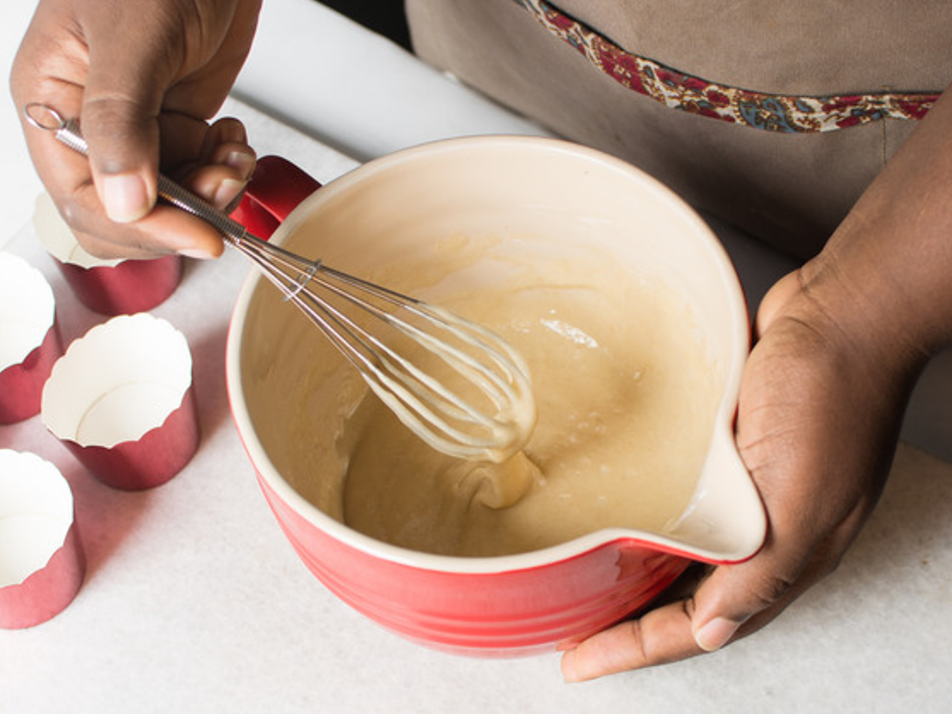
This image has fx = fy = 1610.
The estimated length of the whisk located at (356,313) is 21.5 cm.
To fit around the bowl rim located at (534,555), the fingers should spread 16.2 cm.
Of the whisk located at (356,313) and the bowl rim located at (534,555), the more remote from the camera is the whisk.
